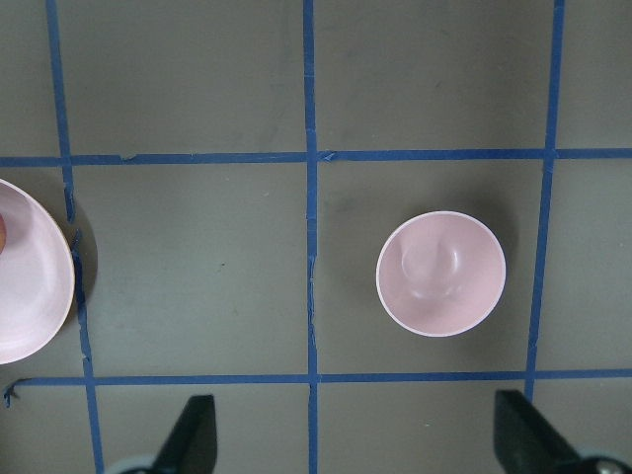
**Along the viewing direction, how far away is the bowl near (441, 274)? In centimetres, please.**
About 47.0 centimetres.

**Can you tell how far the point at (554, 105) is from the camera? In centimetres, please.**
About 44.3 centimetres.

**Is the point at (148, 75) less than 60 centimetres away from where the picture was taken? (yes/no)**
Yes.

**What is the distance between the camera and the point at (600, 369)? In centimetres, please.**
About 49.5 centimetres.

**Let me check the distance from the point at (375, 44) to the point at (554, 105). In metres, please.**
About 0.183 metres.

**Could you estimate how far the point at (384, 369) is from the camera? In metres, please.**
About 0.495 metres.

